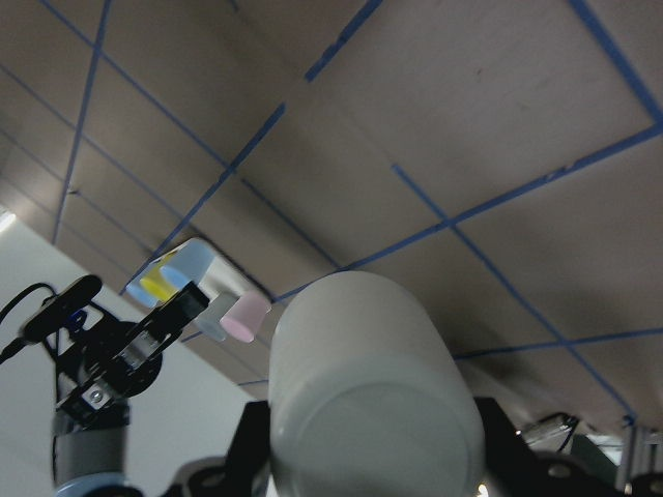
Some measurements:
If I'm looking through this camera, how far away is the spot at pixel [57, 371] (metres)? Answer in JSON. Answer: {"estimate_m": 0.453}
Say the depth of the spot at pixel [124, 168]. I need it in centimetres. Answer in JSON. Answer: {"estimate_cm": 86.8}
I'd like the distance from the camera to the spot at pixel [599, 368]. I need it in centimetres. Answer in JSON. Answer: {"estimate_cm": 66.6}
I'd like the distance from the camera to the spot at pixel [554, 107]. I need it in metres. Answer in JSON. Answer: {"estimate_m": 0.425}
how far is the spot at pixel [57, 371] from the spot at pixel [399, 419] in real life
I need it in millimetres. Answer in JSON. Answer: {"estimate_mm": 432}
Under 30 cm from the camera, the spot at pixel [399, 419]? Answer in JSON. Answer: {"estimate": true}
